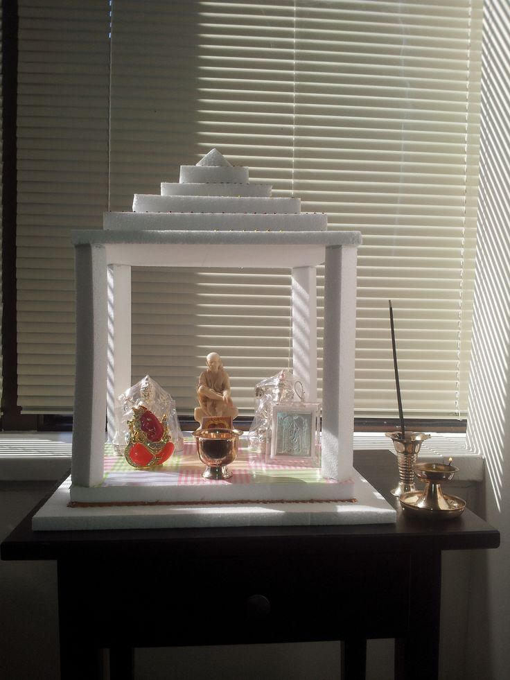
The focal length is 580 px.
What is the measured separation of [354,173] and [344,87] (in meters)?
0.23

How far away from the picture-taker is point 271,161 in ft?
5.02

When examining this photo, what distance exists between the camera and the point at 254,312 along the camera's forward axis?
1.55 metres

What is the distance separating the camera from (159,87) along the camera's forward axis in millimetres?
1487

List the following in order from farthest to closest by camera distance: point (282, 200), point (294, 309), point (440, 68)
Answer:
point (440, 68)
point (294, 309)
point (282, 200)

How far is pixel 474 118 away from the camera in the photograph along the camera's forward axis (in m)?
1.56

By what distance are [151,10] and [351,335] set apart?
106 cm

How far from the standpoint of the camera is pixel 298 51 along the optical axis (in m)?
1.52

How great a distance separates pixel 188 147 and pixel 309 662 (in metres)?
1.39

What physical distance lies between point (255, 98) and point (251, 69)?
0.25 feet

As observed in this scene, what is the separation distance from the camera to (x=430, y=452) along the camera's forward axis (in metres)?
1.47

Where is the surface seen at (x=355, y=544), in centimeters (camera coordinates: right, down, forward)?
(15, 32, 89)

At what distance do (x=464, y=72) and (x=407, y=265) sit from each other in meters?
0.54

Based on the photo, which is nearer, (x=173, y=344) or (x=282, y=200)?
(x=282, y=200)

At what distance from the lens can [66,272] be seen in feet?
4.91

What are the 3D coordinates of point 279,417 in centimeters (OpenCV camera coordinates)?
(5, 15, 108)

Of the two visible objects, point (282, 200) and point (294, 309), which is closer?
point (282, 200)

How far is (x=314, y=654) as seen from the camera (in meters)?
1.52

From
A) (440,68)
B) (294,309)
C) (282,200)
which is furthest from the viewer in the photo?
(440,68)

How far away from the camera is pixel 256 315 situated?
5.08 feet

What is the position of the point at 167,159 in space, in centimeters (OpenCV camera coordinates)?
(-23, -47, 150)

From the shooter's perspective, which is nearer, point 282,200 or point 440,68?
point 282,200

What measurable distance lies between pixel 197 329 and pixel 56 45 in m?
0.81
